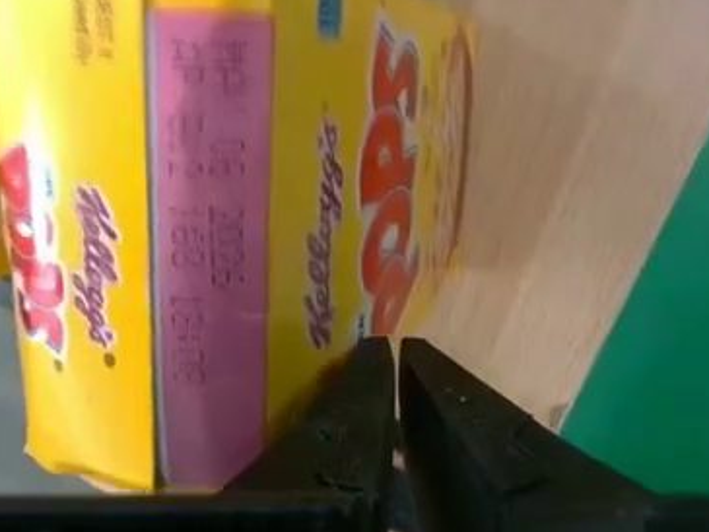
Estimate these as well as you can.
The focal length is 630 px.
Operator: What's the depth to pixel (589,443)?
Robot: 34.5 centimetres.
Operator: Report the depth difference of pixel (599,32) with respect to pixel (16,111).
Robot: 8.6 centimetres.
Operator: Who's farther from the camera here, pixel (55,261) or pixel (488,371)?
Robot: Pixel (488,371).
